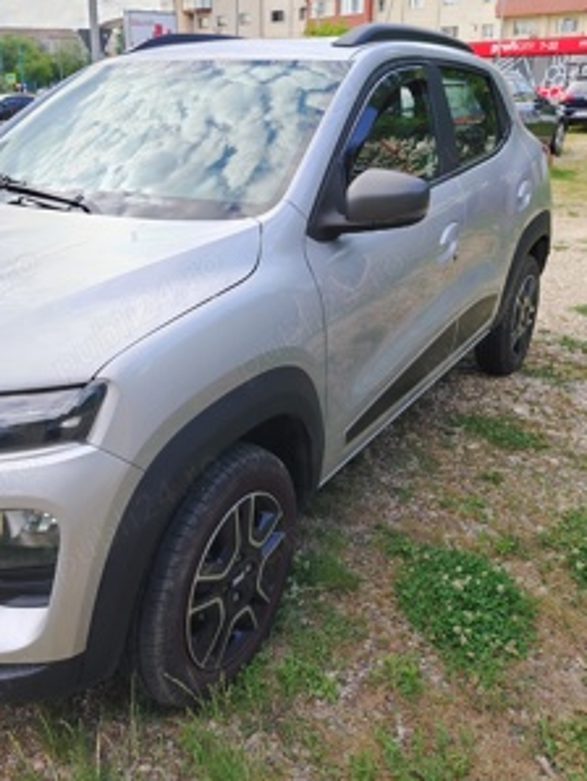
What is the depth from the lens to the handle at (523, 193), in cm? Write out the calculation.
Edge pixels: (525, 180), (522, 210)
True span parallel to the image plane ~ 13.0 cm
Span in the image = sqrt((525 - 522)**2 + (210 - 180)**2) = 30 px
Focal length ~ 730 px
Depth = focal length * true span / span in the image = 730 * 13.0 / 30 = 316.3 cm
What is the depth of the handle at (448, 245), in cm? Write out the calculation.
Edge pixels: (450, 222), (451, 263)
True span parallel to the image plane ~ 13.7 cm
Span in the image = sqrt((451 - 450)**2 + (263 - 222)**2) = 41 px
Depth = focal length * true span / span in the image = 730 * 13.7 / 41 = 243.9 cm
